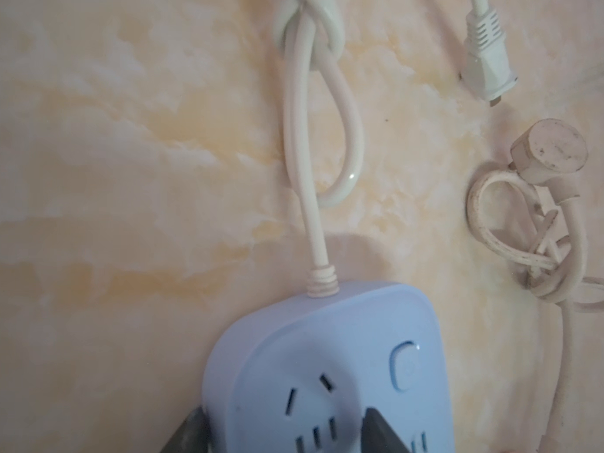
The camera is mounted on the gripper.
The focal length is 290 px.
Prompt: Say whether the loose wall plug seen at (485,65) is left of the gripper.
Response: no

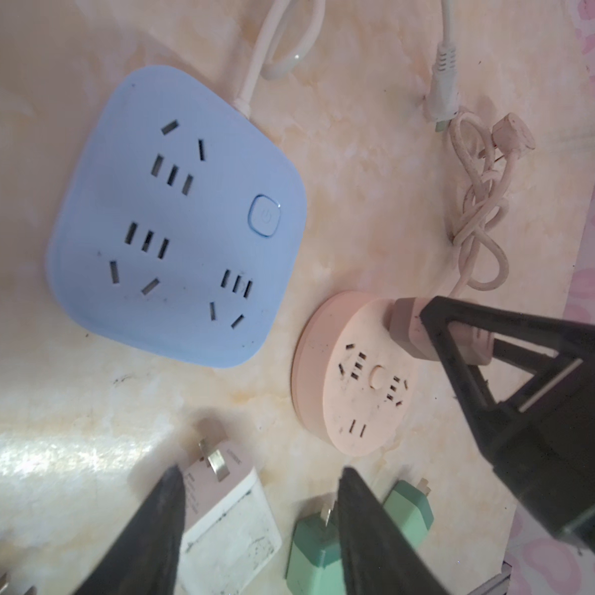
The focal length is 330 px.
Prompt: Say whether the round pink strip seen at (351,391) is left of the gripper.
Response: no

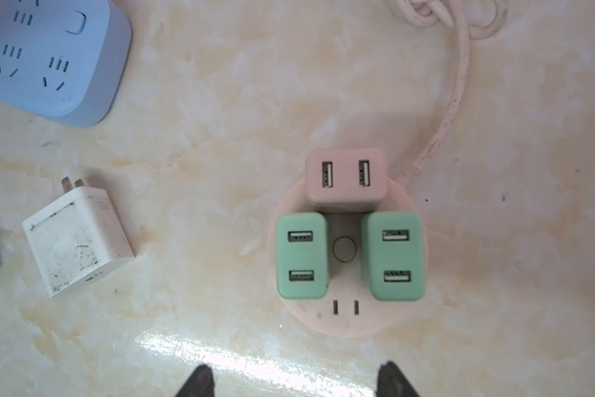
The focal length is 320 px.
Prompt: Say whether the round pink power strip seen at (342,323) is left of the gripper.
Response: no

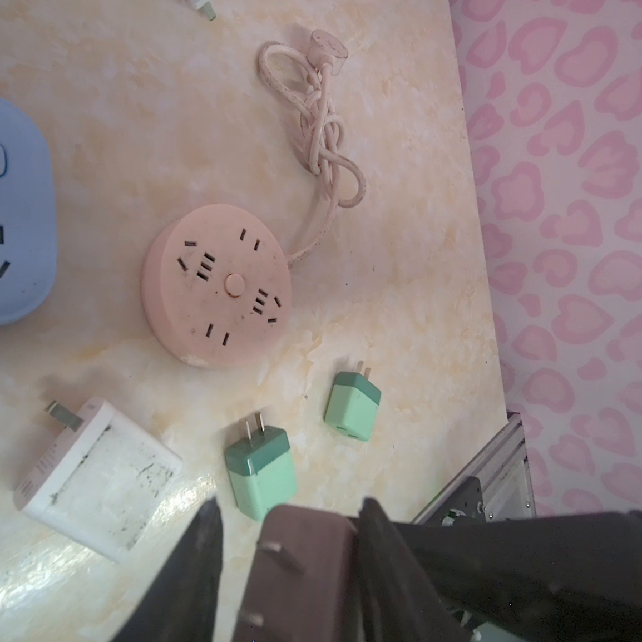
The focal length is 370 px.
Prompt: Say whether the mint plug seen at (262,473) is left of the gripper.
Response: yes

